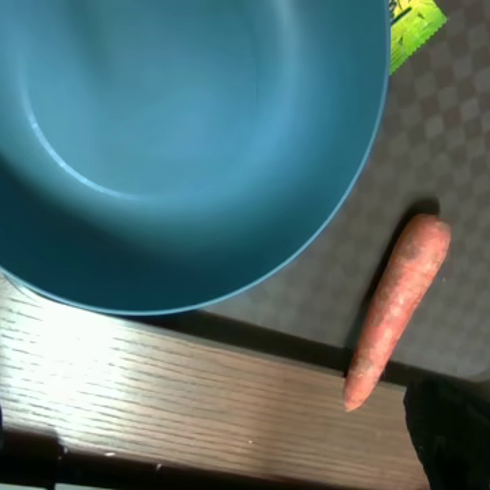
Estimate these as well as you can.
**What left/right and up/down correction puts the yellow-green snack packet located at (x=418, y=19) dead ahead of the jaws?
A: right by 11.4 centimeters / down by 7.7 centimeters
B: left by 11.4 centimeters / up by 7.7 centimeters
C: right by 11.4 centimeters / up by 7.7 centimeters
D: left by 11.4 centimeters / down by 7.7 centimeters**
C

**Question for the scene: gripper goes 8 centimeters ahead in its facing direction — is the carrot located at (x=421, y=247) still beyond it?
A: Yes
B: No**
A

**Left or right of the gripper: the carrot located at (x=421, y=247)?
A: right
B: left**
A

**how far is the yellow-green snack packet located at (x=418, y=19) in front of gripper along the direction its pointing
A: 10.0 centimeters
B: 18.5 centimeters
C: 2.9 centimeters
D: 5.4 centimeters**
B

